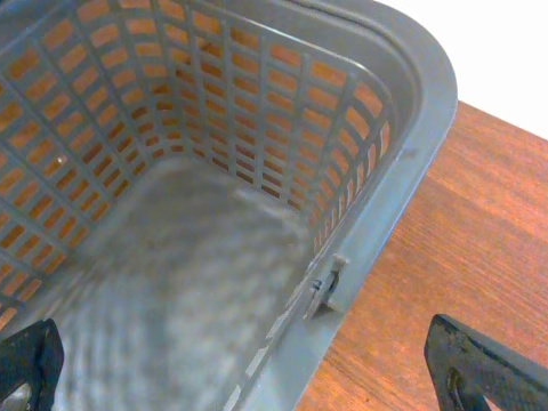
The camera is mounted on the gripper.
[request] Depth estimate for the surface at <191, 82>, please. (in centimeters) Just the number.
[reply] 36.7
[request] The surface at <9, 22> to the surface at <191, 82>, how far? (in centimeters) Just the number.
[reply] 15.9
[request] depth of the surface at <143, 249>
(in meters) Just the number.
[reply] 0.436
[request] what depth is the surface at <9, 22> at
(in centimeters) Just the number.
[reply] 24.6
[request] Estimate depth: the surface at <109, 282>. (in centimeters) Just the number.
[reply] 41.7
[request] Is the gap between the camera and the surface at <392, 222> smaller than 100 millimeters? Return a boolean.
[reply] False
